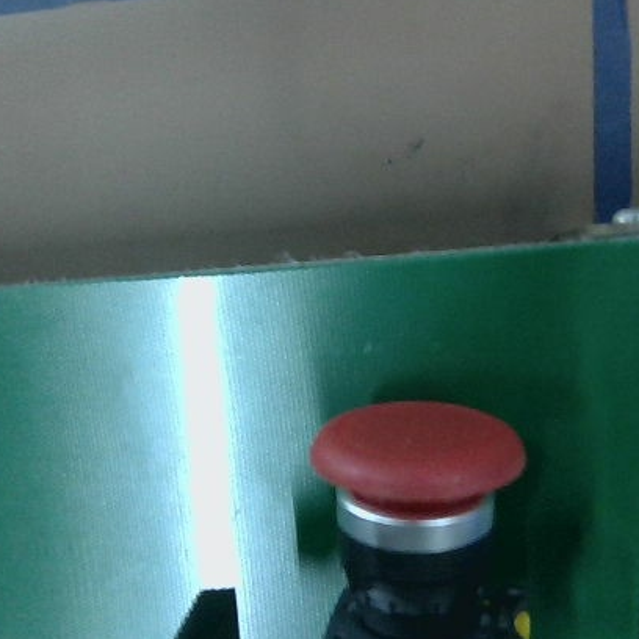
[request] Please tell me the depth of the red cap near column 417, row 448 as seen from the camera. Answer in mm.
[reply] Somewhere near 135 millimeters.
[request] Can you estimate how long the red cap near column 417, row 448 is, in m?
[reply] Around 0.041 meters, longest side.
